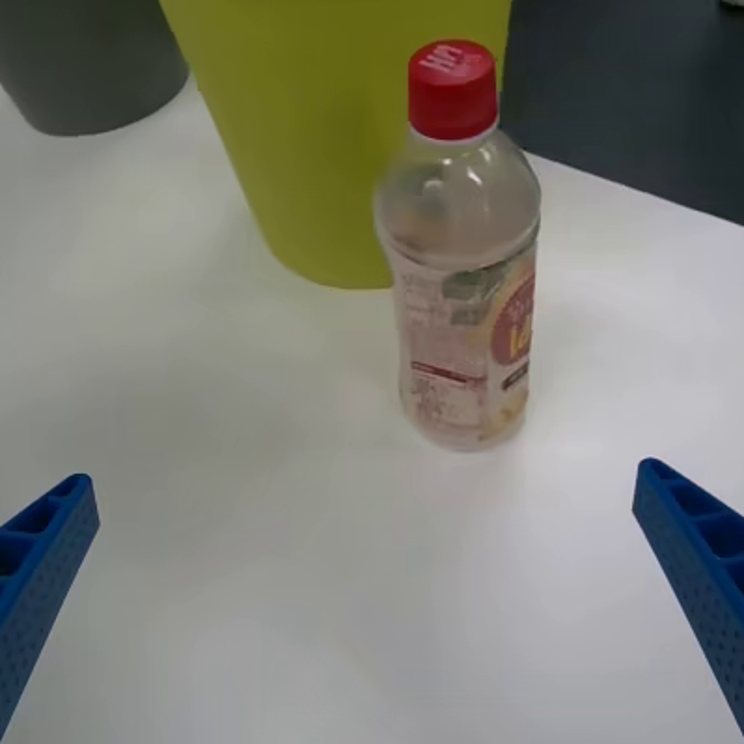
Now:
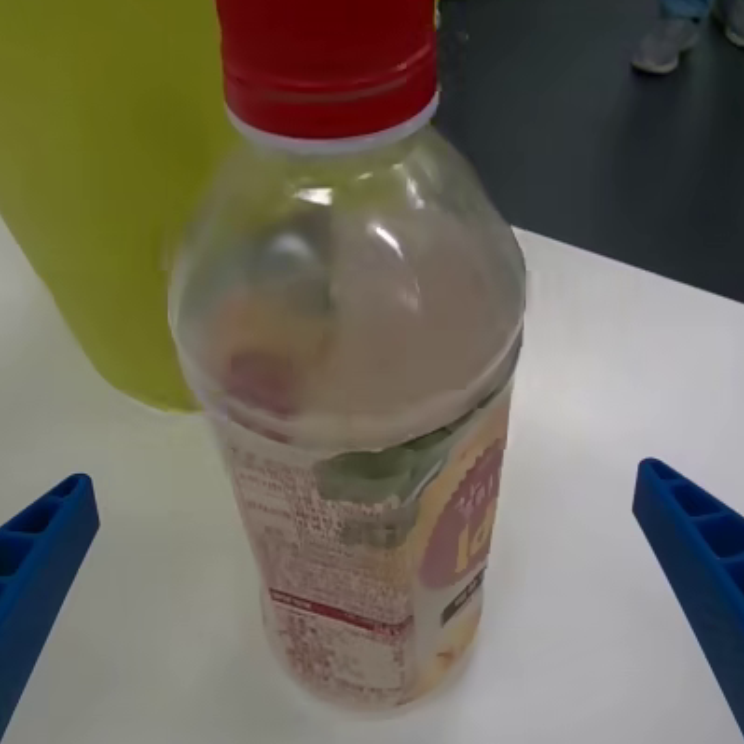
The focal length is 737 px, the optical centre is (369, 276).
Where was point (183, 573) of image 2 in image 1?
[349, 380]
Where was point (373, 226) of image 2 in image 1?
[469, 173]
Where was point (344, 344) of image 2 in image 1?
[456, 223]
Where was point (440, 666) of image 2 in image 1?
[503, 419]
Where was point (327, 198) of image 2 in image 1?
[450, 162]
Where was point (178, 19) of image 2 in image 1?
[363, 61]
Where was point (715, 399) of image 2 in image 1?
[697, 285]
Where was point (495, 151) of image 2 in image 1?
[577, 90]
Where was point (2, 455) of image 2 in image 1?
[230, 315]
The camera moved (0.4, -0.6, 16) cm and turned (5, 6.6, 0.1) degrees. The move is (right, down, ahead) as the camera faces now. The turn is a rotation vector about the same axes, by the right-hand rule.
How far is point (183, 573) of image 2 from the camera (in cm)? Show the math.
Same point in image 1: (349, 380)
Lens distortion: small
Without the rotation = (349, 380) rotated by (-5, -6.6, -0.1) degrees = (263, 448)
Parallax in y = 448 - 573 = -125 px
Pixels from centre = 448 - 276 = 172 px
Depth = (focal length · move down - pixels from centre · move ahead) / parallax = (737 · (-0.6) - 172 · 16) / (-125) = (-442.2 - 2752) / (-125) = -3194.2 / (-125) = 25.6 cm
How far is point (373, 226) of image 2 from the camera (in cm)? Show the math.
Same point in image 1: (469, 173)
Lens distortion: small
Without the rotation = (469, 173) rotated by (-5, -6.6, -0.1) degrees = (383, 239)
Parallax in y = 239 - 226 = 13 px
Pixels from centre = 239 - 276 = -37 px
Depth = (focal length · move down - pixels from centre · move ahead) / parallax = (737 · (-0.6) - (-37) · 16) / 13 = (-442.2 - (-592)) / 13 = 149.8 / 13 = 11.5 cm
